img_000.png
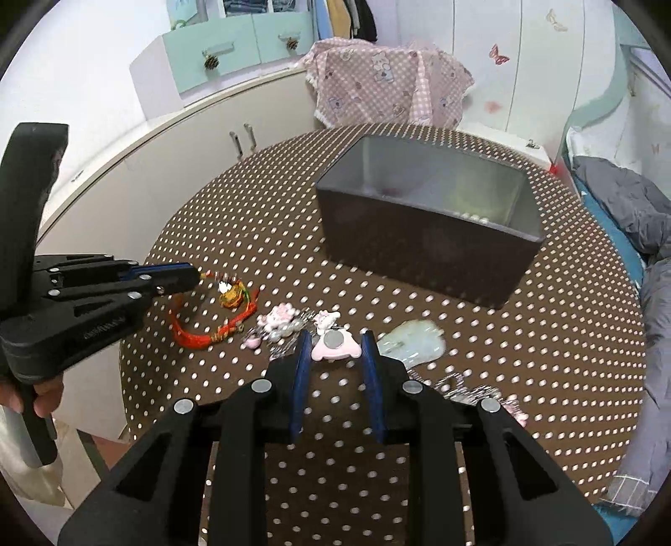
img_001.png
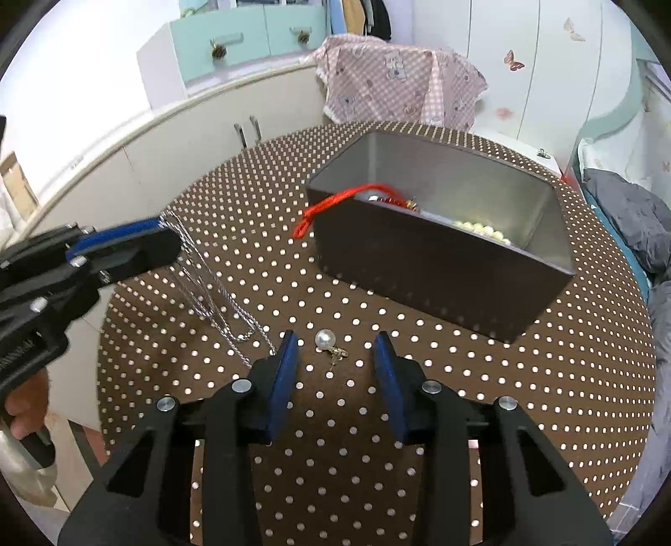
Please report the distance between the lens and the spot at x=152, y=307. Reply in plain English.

The estimated depth of the spot at x=152, y=307 from the camera is 16.4 cm.

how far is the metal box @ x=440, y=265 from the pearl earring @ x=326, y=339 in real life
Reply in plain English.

Straight-line distance, the pearl earring @ x=326, y=339 to the metal box @ x=440, y=265: 7.1 cm.

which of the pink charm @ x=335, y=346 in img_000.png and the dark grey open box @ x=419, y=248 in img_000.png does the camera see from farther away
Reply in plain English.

Between the pink charm @ x=335, y=346 in img_000.png and the dark grey open box @ x=419, y=248 in img_000.png, the object deeper in the scene is the dark grey open box.

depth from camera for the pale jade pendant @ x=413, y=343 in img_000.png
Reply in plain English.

From the look of it, the pale jade pendant @ x=413, y=343 in img_000.png is 14.4 cm from the camera.

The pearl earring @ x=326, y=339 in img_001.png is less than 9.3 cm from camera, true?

no

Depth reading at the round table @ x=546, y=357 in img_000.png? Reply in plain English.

From the lens, the round table @ x=546, y=357 in img_000.png is about 12.6 cm away.

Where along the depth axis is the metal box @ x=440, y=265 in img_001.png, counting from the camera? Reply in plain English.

Looking through the camera, the metal box @ x=440, y=265 in img_001.png is about 11.6 cm away.

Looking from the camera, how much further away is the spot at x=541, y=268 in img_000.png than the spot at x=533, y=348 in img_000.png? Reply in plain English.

The offset in depth of the spot at x=541, y=268 in img_000.png relative to the spot at x=533, y=348 in img_000.png is 3.8 cm.

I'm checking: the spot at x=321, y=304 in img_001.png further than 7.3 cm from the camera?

yes

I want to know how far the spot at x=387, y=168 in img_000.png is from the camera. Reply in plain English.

The distance from the camera to the spot at x=387, y=168 in img_000.png comes out to 21.4 cm.

